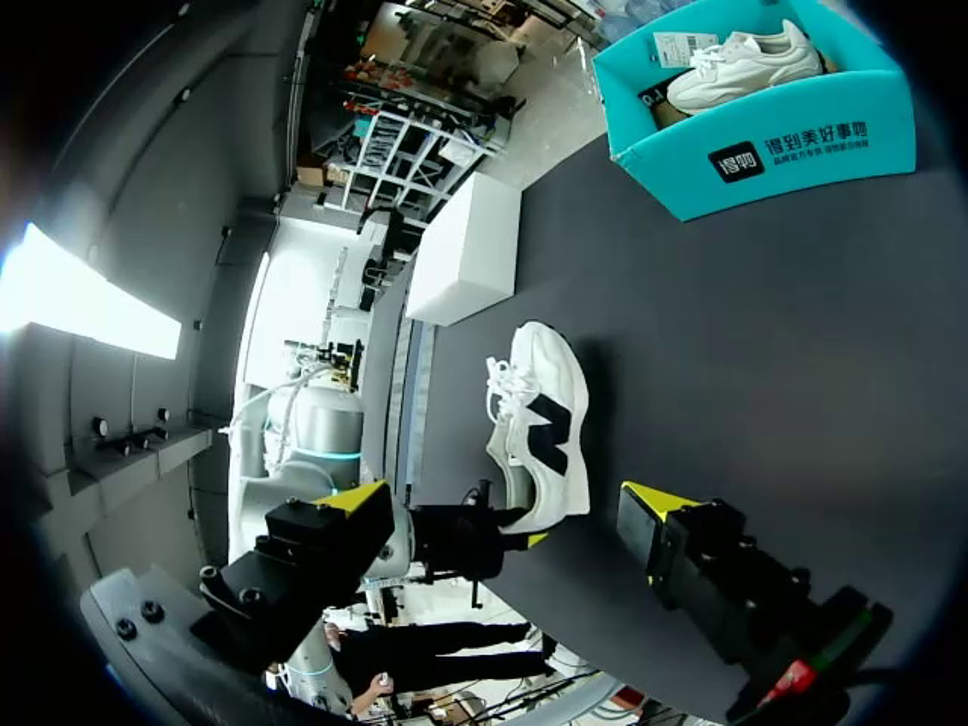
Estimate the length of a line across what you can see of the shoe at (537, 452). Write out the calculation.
Real size ≈ 28.2 cm
Endpoints: (536, 322), (539, 531)
Size in the image = √((539 - 536)² + (531 - 322)²) = 209 px
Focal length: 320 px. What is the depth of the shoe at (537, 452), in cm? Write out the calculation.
Depth = focal length · real size / size in the image = 320 · 28.2 / 209 = 43.2 cm
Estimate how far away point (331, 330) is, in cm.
373.0
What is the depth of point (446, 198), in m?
3.691
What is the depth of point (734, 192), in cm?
26.3
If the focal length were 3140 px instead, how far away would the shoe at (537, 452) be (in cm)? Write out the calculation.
Depth = focal length · real size / size in the image = 3140 · 28.2 / 209 = 423.7 cm
